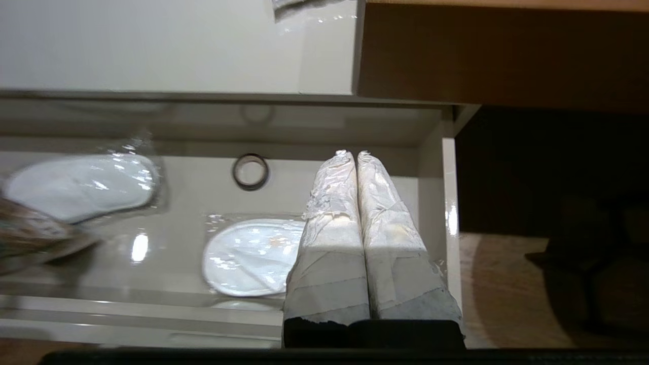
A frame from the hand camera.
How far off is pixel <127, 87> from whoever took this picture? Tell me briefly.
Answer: It's 15.7 inches away.
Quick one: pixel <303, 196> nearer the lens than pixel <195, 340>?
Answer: no
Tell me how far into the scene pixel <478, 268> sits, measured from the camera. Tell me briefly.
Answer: Close to 34.4 inches.
